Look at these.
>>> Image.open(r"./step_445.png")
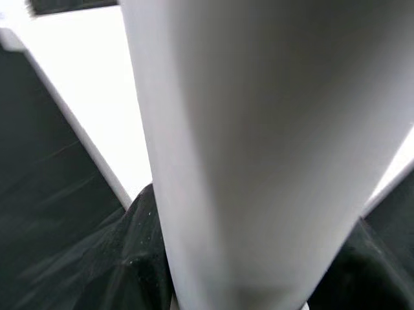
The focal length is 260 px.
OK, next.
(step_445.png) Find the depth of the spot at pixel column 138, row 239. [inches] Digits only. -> 2.4
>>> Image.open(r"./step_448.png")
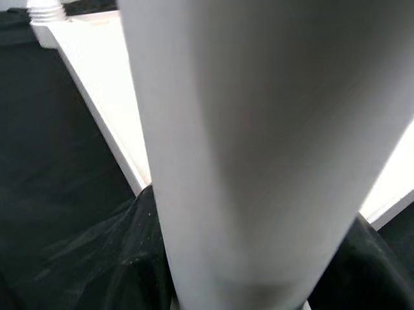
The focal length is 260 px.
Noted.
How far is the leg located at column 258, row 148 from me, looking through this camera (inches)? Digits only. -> 1.9
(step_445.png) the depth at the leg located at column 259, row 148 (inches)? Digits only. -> 1.8
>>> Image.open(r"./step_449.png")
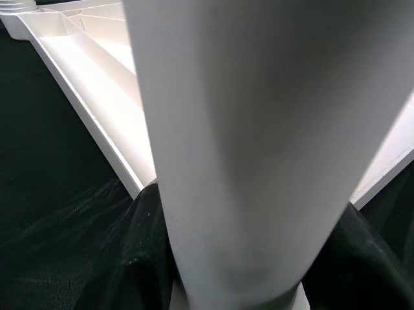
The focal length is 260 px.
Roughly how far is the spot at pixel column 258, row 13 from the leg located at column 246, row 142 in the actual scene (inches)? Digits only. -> 0.9
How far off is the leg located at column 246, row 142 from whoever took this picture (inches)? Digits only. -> 2.0
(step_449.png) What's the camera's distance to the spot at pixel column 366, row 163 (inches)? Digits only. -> 2.3
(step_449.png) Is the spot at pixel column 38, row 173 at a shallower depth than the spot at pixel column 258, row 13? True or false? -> false
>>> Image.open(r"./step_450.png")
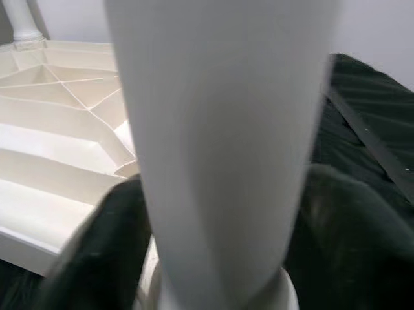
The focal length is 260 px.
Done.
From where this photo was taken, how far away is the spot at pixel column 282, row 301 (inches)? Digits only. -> 3.0
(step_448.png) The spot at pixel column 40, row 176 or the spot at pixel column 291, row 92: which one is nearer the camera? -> spot at pixel column 291, row 92
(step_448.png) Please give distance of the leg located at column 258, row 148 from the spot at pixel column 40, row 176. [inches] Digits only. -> 8.8
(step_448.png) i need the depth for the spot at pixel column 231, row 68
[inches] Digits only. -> 1.7
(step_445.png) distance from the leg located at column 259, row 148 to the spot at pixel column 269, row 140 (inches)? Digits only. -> 0.1
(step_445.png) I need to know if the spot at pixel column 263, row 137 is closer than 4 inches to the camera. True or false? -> true
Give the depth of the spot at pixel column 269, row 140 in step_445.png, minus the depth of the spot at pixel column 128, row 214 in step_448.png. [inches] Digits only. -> -0.9
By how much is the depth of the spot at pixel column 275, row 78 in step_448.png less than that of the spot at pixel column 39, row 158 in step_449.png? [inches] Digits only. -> 6.5
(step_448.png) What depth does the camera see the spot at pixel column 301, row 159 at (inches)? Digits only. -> 1.9
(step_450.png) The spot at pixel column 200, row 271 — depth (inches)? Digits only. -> 2.5
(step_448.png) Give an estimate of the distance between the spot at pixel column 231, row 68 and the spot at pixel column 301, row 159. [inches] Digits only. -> 0.8
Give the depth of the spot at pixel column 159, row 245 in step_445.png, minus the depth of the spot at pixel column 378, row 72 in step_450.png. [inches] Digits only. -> -15.4
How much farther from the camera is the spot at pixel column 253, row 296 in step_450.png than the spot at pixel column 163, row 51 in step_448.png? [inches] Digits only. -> 0.8
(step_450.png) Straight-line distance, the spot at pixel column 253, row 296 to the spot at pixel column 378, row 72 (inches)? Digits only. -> 20.1
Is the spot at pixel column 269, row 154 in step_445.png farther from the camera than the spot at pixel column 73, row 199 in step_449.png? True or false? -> false
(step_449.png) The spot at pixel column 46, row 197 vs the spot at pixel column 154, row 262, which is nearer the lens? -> spot at pixel column 154, row 262
